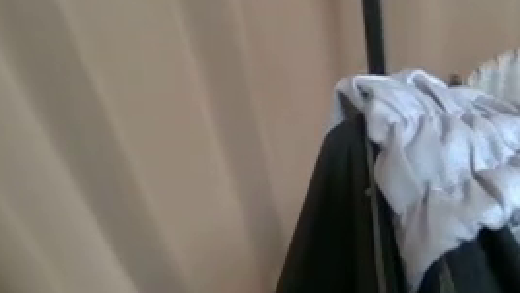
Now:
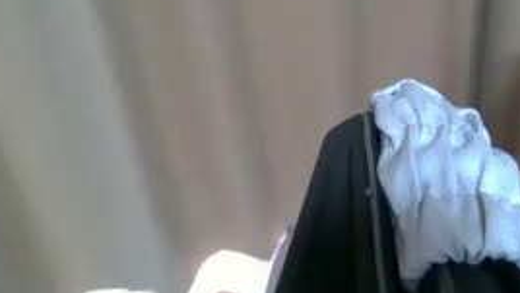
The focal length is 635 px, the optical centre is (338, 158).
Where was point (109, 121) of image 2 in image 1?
out of view
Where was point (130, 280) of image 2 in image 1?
out of view
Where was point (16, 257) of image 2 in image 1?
out of view
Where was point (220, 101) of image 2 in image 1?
[99, 241]
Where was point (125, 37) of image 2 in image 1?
out of view
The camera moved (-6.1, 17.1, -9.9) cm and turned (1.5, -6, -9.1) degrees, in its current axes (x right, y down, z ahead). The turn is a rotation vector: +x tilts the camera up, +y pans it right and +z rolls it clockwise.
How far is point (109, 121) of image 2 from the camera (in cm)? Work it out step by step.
Same point in image 1: out of view, so can't triangulate
Depth by eye: about 84.1 cm
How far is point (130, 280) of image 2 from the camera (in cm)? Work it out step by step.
Same point in image 1: out of view, so can't triangulate
Depth by eye: about 105.8 cm
